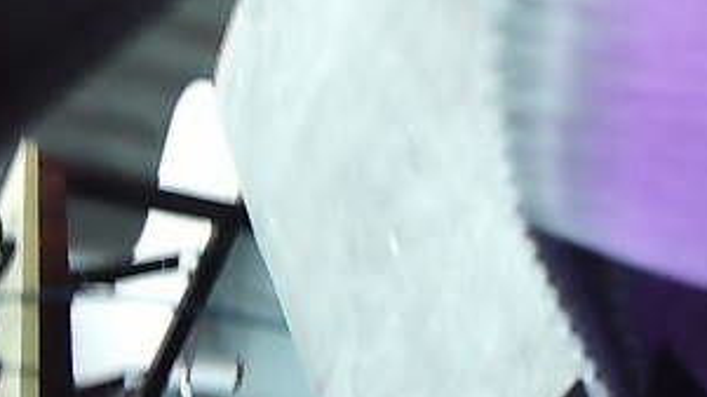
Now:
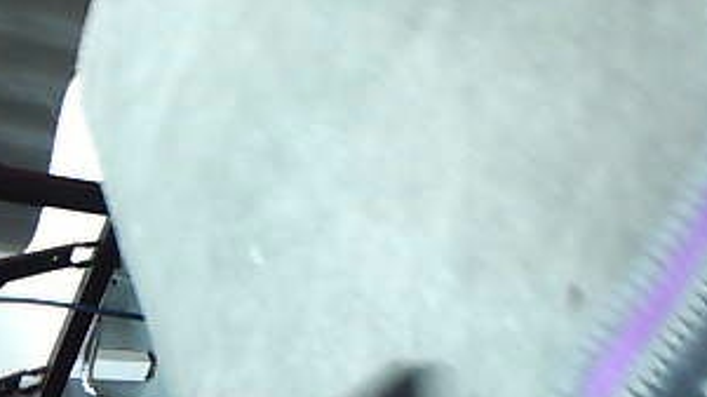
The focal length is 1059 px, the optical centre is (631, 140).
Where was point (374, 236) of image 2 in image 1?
[509, 227]
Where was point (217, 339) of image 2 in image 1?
[352, 322]
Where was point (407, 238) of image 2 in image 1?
hidden
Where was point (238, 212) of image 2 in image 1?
[376, 207]
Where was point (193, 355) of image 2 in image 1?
[328, 335]
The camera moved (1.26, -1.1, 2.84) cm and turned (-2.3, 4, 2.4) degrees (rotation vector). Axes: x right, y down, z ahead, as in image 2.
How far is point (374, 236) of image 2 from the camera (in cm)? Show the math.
In image 1: (509, 227)
Lens distortion: small
With the camera's turn undone = (509, 227) rotated by (2.3, -4, -2.4) degrees = (437, 192)
Disparity in x = 437 - 374 = 63 px
Pixels from centre = 437 - 631 = -194 px
Depth = (focal length * move right - pixels from centre * move ahead) / disparity = (1059 * 1.26 - (-194) * 2.84) / 63 = (1334.34 - (-550.96)) / 63 = 1885.3 / 63 = 29.9 cm
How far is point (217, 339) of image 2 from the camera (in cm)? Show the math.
In image 1: (352, 322)
Lens distortion: small
With the camera's turn undone = (352, 322) rotated by (2.3, -4, -2.4) degrees = (281, 295)
Disparity in x = 281 - 217 = 64 px
Pixels from centre = 281 - 631 = -350 px
Depth = (focal length * move right - pixels from centre * move ahead) / disparity = (1059 * 1.26 - (-350) * 2.84) / 64 = (1334.34 - (-994)) / 64 = 2328.34 / 64 = 36.4 cm
